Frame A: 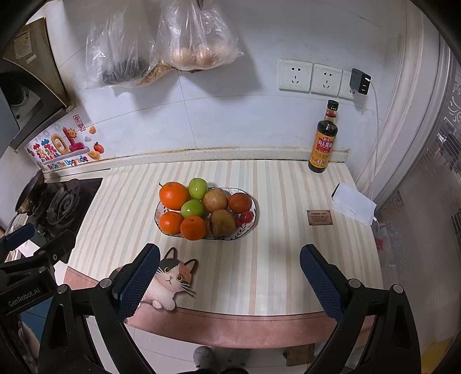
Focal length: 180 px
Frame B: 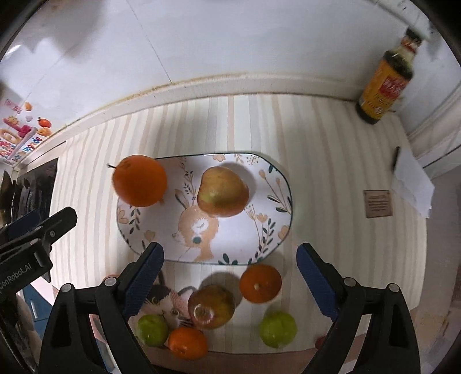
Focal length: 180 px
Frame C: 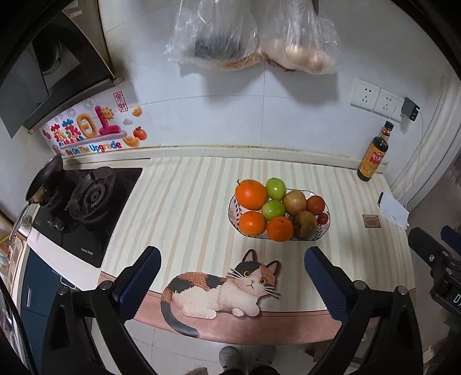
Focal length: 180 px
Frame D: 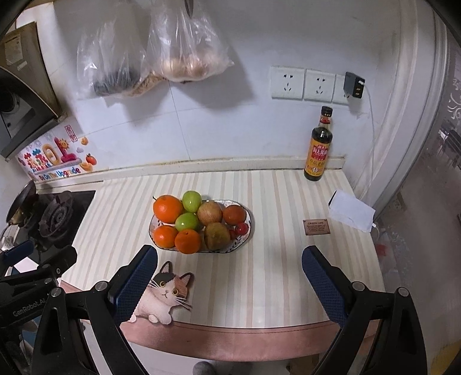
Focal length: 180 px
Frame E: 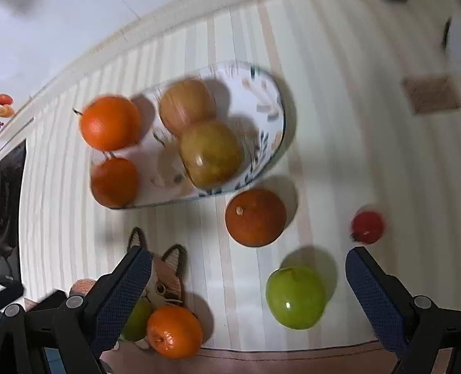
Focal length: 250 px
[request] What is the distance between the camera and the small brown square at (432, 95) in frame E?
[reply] approx. 212 millimeters
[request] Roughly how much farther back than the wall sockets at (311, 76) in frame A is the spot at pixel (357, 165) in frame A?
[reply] approx. 205 millimeters
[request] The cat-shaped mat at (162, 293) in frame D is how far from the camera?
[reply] approx. 371 millimeters
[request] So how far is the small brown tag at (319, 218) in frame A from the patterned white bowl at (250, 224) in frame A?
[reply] approx. 203 millimeters
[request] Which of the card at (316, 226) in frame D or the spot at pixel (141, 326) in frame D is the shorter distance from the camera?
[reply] the spot at pixel (141, 326) in frame D
